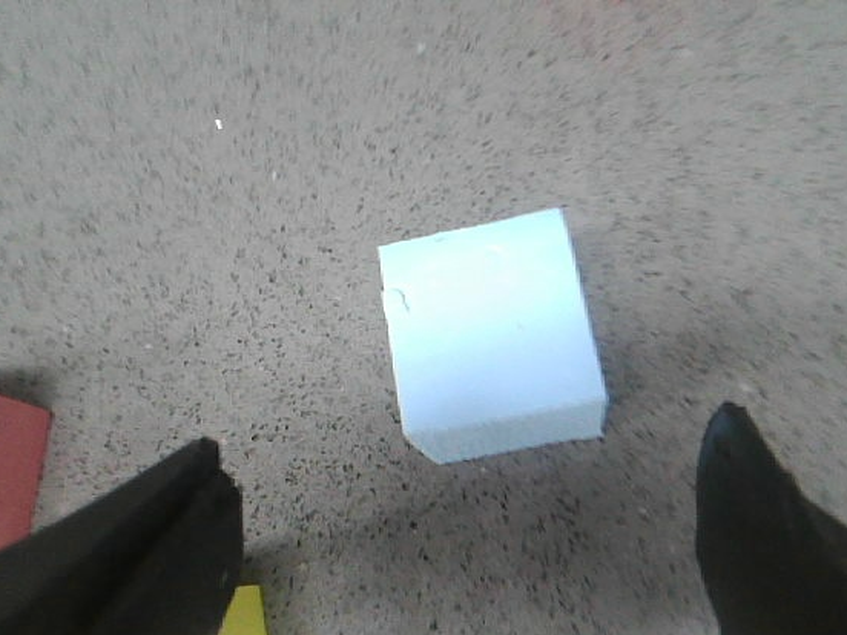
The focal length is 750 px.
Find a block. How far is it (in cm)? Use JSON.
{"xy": [496, 368], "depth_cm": 21.2}
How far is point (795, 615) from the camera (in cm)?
8.3
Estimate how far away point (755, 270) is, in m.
0.273
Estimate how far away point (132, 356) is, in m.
0.290
